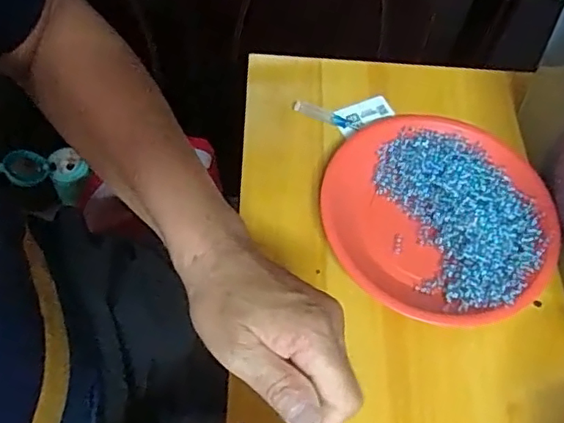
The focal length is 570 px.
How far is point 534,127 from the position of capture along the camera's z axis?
0.64 metres

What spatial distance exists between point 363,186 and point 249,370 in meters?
0.25

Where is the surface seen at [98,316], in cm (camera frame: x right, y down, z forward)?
(-15.4, 8.8, 46.8)

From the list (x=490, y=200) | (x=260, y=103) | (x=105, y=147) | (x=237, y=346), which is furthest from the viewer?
(x=260, y=103)

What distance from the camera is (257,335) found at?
1.005 ft

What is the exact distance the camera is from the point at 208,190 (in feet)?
1.20

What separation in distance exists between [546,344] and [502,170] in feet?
0.50

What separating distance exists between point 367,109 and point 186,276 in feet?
0.98

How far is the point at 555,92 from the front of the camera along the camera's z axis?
23.98 inches

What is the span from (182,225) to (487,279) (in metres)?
0.25

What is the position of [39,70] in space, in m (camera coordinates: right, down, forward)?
(-0.161, -0.094, 0.375)

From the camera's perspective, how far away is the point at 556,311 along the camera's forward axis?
472 mm

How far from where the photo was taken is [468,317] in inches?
17.04

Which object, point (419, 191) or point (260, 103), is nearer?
point (419, 191)

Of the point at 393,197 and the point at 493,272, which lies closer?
the point at 493,272

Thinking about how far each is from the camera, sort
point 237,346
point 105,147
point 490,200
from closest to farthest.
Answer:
point 237,346 < point 105,147 < point 490,200

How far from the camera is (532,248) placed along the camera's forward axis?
47.1 cm

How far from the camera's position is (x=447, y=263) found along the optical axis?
0.47 m

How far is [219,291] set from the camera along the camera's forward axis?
0.32 metres

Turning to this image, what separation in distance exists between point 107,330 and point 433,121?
0.34m

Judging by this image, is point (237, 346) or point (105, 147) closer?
point (237, 346)

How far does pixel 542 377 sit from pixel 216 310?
27.8 centimetres

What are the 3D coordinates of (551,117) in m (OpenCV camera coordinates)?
(0.289, -0.100, 0.625)
